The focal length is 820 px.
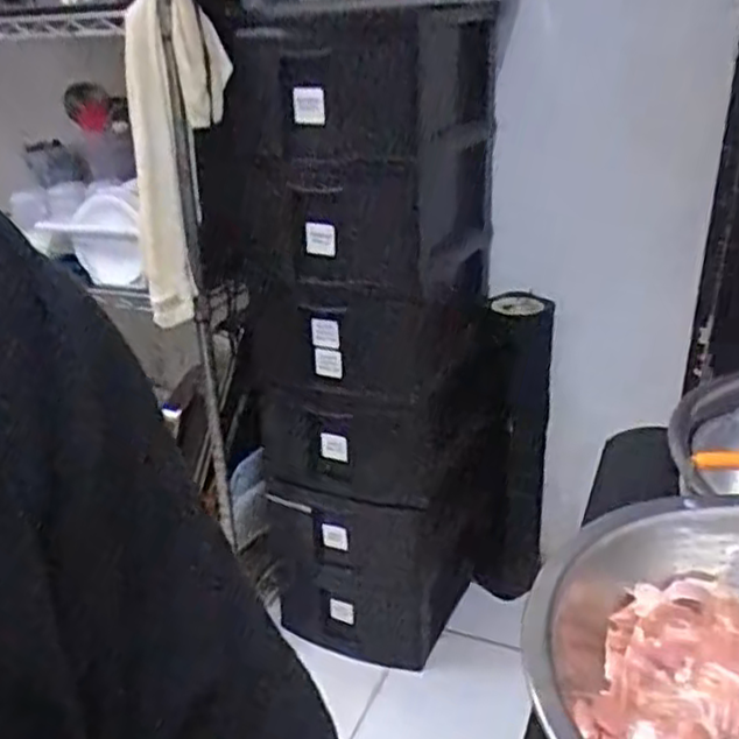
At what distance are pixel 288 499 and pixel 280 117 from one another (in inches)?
27.80

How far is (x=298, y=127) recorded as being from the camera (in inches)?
49.96

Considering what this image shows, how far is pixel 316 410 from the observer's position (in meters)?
1.466

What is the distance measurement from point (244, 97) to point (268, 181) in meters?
0.129

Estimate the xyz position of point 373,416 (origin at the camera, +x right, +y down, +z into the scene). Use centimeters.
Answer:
(0.7, 8.3, 143.9)

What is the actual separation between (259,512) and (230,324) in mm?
389

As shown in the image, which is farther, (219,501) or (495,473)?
(219,501)

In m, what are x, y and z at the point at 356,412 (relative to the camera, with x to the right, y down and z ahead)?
(-0.024, 0.075, 1.437)

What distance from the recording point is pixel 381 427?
144.8 centimetres

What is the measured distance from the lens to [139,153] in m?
1.256

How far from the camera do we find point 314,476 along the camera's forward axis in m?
1.532

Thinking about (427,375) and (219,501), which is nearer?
(427,375)

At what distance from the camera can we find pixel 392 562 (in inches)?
61.04

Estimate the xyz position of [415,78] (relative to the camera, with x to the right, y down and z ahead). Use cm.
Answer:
(7.3, -46.3, 132.9)

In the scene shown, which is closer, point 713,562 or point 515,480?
point 713,562

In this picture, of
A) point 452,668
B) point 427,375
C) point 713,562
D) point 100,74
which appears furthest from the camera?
point 452,668

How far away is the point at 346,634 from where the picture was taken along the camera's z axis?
1.634 m

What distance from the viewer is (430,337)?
1.417 metres

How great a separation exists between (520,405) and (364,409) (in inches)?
10.52

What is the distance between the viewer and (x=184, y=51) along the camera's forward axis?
123.0cm

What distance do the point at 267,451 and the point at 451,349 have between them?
409 mm

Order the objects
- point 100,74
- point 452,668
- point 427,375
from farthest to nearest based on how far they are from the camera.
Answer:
point 452,668
point 427,375
point 100,74

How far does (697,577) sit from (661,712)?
124mm
